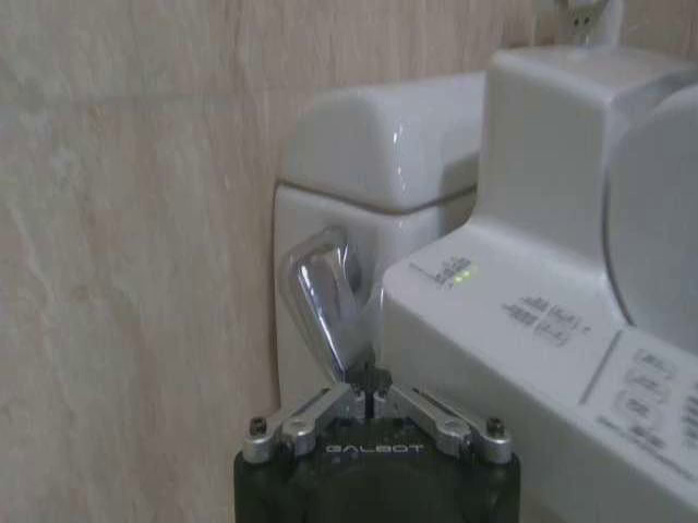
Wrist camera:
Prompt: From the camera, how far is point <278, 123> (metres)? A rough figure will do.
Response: 0.33 metres

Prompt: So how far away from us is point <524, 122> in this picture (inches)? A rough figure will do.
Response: 7 inches

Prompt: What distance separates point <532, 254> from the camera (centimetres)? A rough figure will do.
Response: 18 centimetres

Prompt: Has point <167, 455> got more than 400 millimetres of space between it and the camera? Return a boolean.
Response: False

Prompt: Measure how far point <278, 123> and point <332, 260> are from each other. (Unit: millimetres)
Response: 156 millimetres

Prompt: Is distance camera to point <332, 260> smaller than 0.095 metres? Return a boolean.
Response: False

